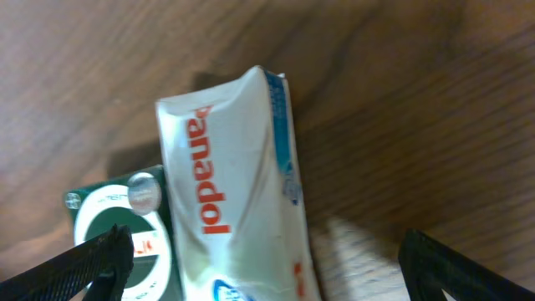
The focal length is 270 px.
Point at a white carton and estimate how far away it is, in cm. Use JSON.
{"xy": [231, 165], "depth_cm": 9.4}
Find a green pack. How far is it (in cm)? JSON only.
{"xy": [101, 207], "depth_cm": 12.0}
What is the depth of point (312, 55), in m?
0.109
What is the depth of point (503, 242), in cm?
8.8
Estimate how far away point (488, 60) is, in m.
0.088
